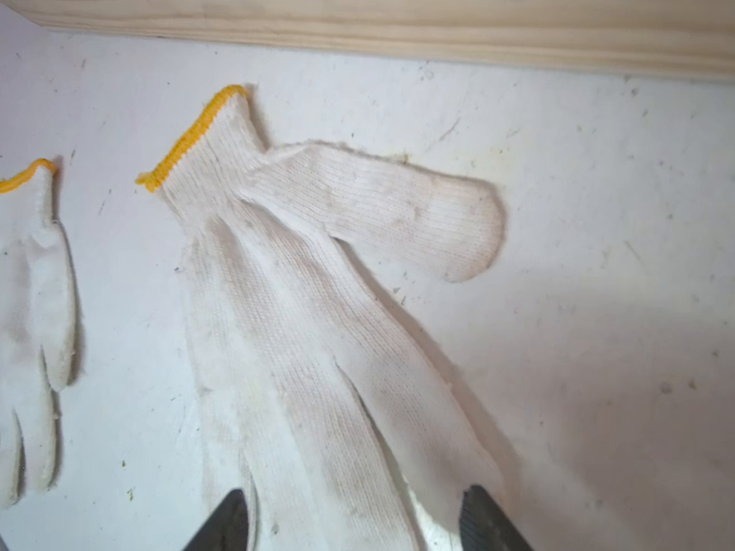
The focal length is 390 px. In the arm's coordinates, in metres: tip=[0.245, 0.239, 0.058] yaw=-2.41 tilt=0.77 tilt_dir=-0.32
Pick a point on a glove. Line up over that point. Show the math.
Glove: at (309, 367)
Spot straight below the gripper: (418, 465)
Offset right in the picture ~ -0.046 m
Offset up in the picture ~ 0.032 m
Picture right, in the arm's axes = (cos(yaw), sin(yaw)) = (cos(-2.41), sin(-2.41)) = (-0.744, -0.668)
Picture up, in the arm's axes = (-sin(yaw), cos(yaw)) = (0.668, -0.744)
Move = offset right * picture right + offset up * picture up = -0.046 * (-0.744, -0.668) + 0.032 * (0.668, -0.744) = (0.056, 0.007) m
Goal = tip + move = (0.245, 0.239) + (0.056, 0.007) = (0.301, 0.246) m
Length of the move = sqrt(0.056**2 + 0.007**2) = 0.056 m
Lined up to begin with (within 0.02 m)? 0.056 >= 0.02, so no
